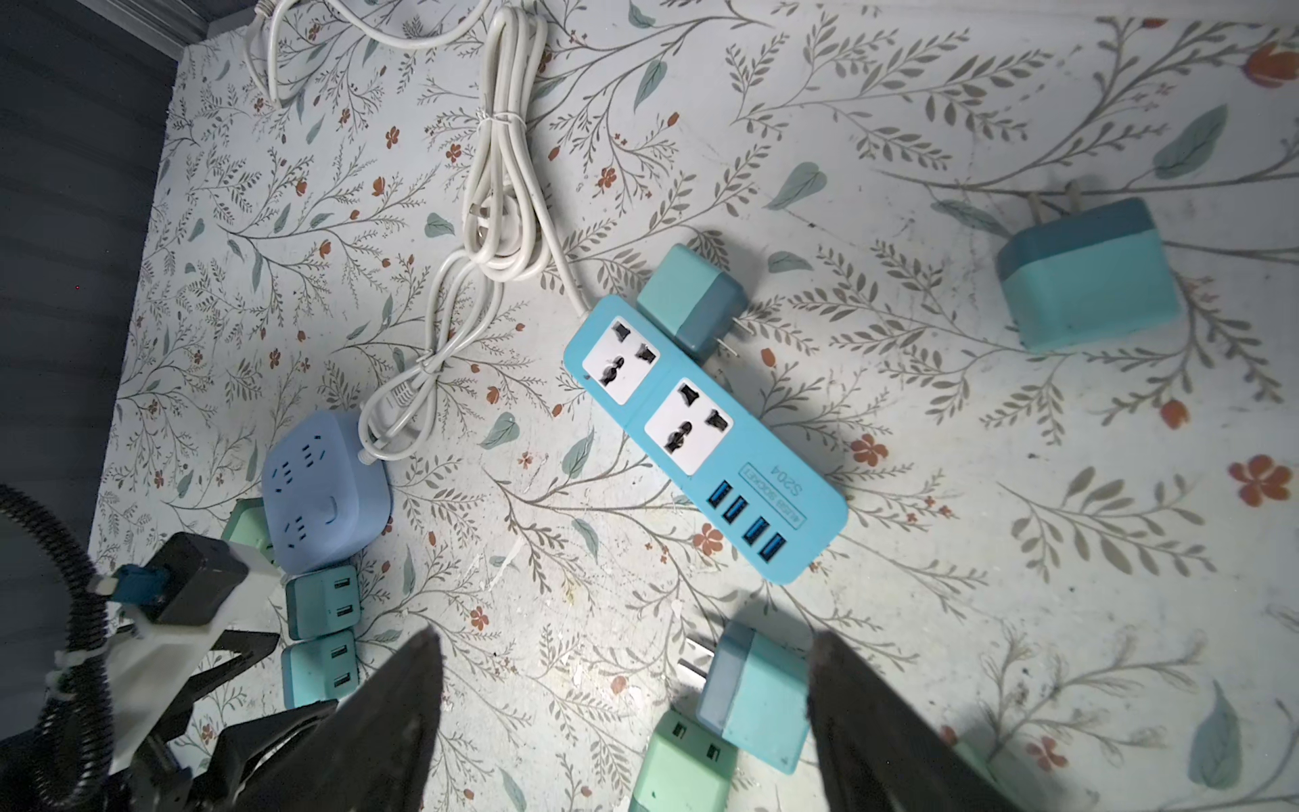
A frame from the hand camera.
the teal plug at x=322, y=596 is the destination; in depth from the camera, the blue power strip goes farther
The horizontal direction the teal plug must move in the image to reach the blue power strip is right.
